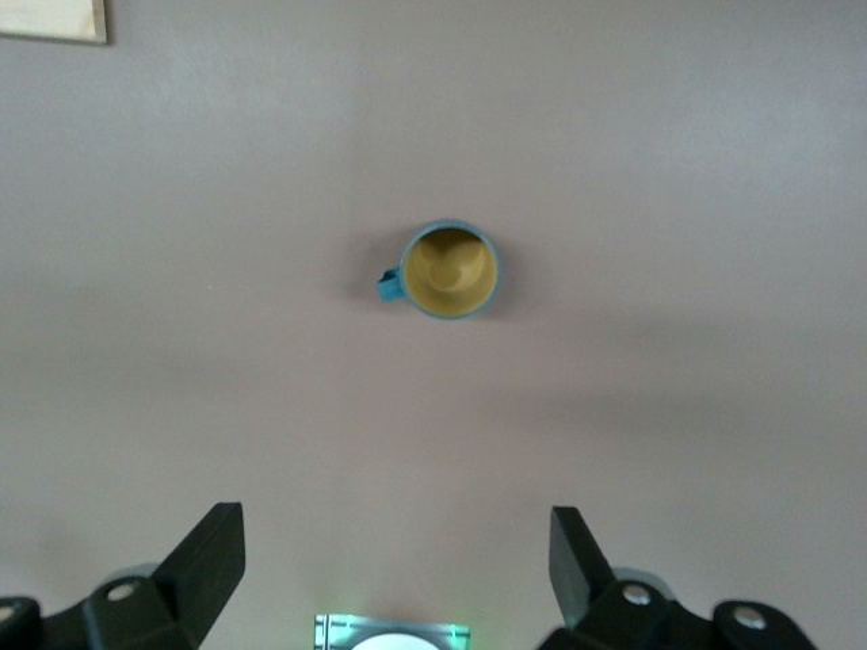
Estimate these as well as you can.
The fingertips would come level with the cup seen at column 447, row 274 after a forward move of 14.8 inches.
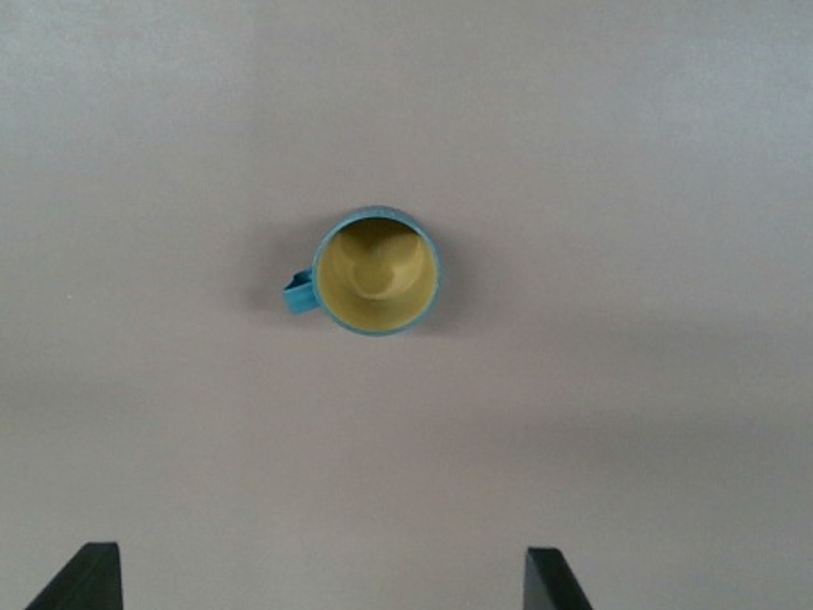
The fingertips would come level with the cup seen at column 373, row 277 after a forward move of 15.1 inches.
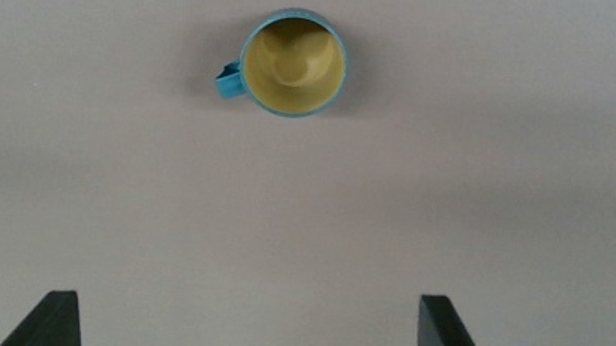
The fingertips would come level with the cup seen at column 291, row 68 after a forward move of 15.1 inches.
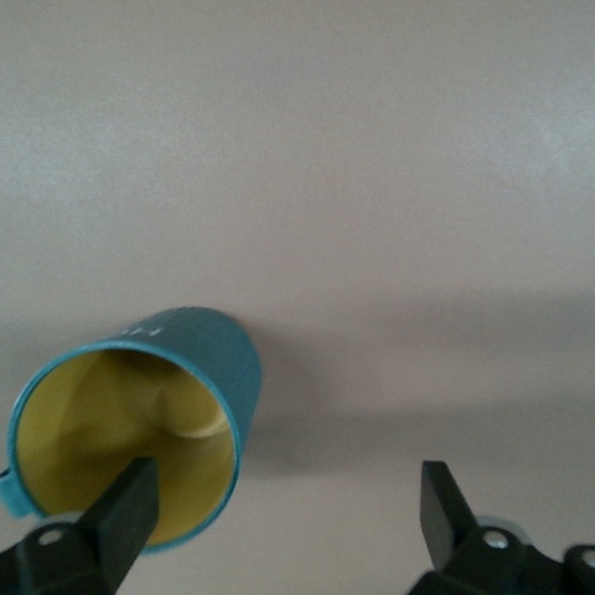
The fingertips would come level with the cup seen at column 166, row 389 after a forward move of 3.8 inches.
